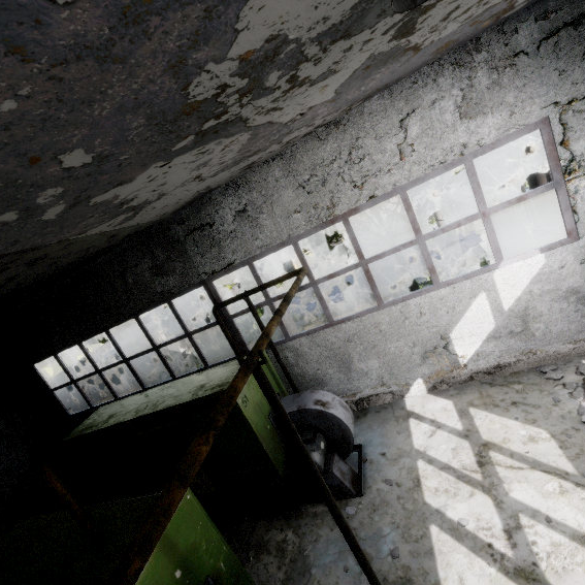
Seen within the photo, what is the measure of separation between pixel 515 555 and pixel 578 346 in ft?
16.3

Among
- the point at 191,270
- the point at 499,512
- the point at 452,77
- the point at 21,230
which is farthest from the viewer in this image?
the point at 191,270

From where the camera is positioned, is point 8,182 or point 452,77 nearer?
point 8,182

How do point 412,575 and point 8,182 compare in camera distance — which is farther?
point 412,575

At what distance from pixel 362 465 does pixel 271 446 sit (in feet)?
7.14

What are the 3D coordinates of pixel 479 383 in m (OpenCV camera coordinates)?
(4.52, 2.23, 8.19)

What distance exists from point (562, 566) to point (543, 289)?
16.6 ft

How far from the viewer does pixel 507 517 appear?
5211mm

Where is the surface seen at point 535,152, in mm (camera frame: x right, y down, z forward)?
(5674, -3267, 8161)

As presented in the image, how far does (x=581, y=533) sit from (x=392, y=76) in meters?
7.56

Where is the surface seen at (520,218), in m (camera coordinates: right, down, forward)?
(12.12, -3.93, 18.44)

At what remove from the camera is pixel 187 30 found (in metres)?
2.05

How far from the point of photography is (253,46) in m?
2.63

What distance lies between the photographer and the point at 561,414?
649cm

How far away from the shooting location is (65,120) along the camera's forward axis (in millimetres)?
2262

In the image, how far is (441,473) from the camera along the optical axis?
639 cm

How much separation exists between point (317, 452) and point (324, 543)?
1.58m

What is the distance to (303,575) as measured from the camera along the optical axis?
5641 mm

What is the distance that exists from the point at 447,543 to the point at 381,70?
7418mm

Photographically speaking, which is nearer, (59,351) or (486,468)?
(486,468)

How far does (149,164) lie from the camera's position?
13.0 feet

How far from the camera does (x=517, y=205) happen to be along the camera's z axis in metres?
20.3

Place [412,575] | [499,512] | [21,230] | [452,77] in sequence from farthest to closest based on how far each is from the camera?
[452,77]
[499,512]
[412,575]
[21,230]
